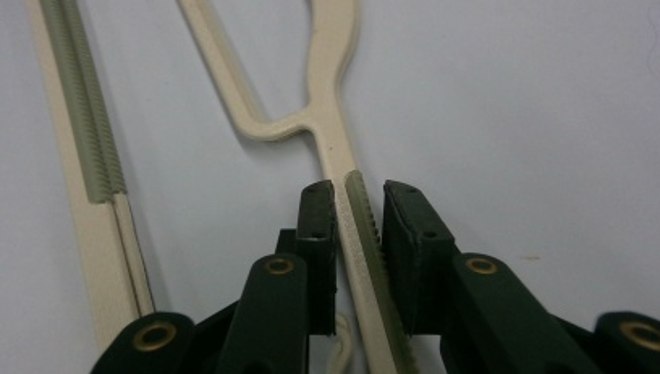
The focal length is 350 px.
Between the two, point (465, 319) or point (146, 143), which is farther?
point (146, 143)

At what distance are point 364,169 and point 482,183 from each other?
4.4 centimetres

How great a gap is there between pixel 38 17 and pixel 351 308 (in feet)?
0.561

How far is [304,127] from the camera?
11.4cm

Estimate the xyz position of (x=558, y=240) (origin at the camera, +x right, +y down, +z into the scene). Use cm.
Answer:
(7.3, 1.7, 11.2)

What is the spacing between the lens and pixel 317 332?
2.93 inches

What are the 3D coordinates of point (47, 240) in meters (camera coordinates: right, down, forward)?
(-0.090, 0.017, 0.111)

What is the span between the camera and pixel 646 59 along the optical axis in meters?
0.143

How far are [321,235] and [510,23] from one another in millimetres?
136

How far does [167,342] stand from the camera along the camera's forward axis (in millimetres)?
55

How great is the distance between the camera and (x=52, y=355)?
0.097 metres

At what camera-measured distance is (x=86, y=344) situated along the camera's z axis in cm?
9.5

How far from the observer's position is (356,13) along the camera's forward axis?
14.7 centimetres

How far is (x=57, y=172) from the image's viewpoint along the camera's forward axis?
12.0 centimetres

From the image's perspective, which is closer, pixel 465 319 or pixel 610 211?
pixel 465 319

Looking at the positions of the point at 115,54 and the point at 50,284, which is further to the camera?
the point at 115,54

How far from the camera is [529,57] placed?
0.143 metres

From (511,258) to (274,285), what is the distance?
82 millimetres

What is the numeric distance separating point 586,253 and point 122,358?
0.126 meters

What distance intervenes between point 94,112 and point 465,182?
13.3 centimetres

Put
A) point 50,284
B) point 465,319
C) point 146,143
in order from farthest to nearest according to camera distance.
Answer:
point 146,143
point 50,284
point 465,319

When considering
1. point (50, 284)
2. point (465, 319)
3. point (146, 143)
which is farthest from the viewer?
point (146, 143)

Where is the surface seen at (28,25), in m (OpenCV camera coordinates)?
(-0.127, -0.068, 0.147)
